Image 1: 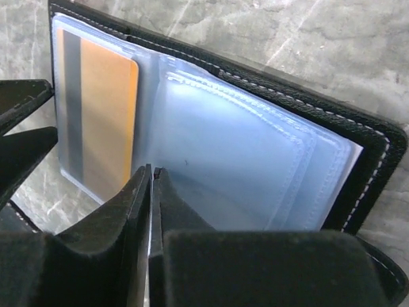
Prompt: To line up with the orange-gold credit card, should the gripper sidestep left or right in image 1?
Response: Left.

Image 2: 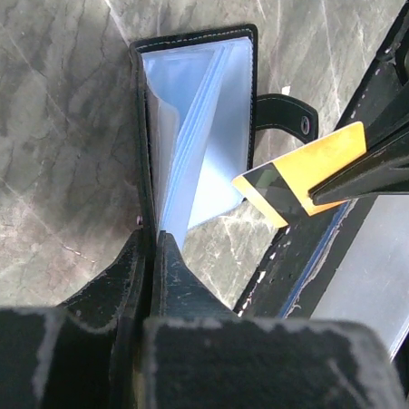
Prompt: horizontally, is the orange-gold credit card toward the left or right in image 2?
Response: Right.

